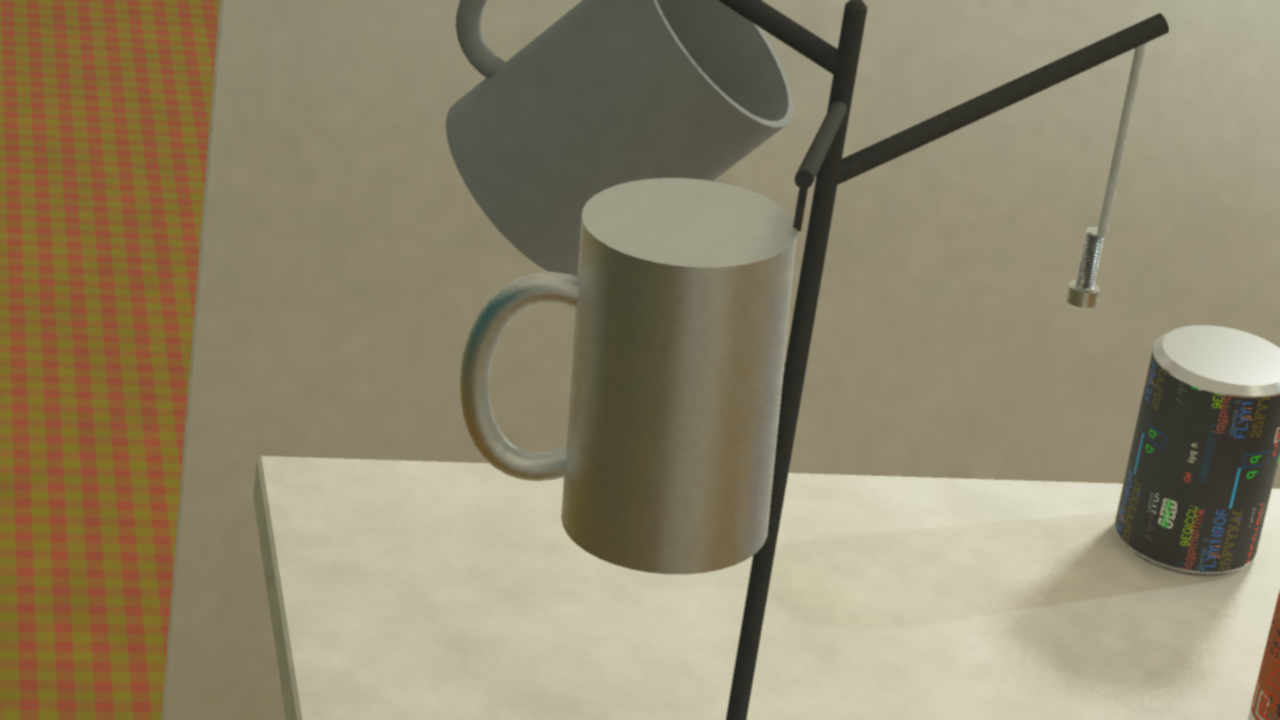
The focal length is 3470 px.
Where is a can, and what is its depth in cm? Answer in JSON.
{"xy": [1203, 452], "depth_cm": 173.1}
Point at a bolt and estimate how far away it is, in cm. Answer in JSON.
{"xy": [1086, 274], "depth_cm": 138.5}
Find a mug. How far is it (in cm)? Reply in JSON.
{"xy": [659, 374], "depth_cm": 111.4}
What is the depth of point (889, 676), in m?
1.64
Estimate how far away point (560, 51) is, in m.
1.36
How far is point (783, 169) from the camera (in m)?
2.03
